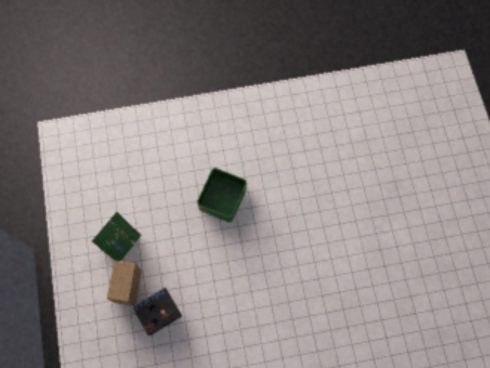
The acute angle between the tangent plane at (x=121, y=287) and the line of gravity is 90°.
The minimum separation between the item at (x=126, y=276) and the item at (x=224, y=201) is 6 in.
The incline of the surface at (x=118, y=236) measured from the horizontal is 63°.
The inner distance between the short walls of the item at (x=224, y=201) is 3 in.
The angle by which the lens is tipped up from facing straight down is 20°.
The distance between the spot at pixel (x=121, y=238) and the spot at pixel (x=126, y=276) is 3 in.
